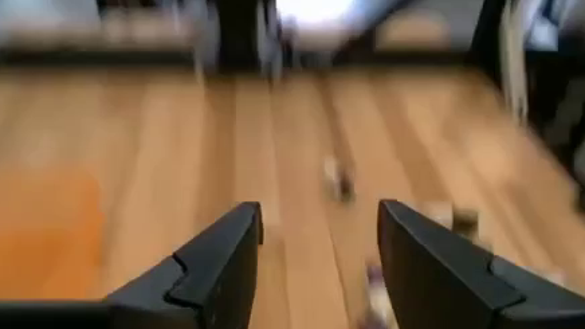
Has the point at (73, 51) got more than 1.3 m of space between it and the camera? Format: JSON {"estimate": false}
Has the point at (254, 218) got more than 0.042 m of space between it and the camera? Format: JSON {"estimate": true}
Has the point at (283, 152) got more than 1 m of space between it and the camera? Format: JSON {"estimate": false}
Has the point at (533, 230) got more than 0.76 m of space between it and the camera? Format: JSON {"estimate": false}
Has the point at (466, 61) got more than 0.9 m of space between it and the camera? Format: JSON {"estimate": false}
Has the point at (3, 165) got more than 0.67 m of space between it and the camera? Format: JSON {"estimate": false}
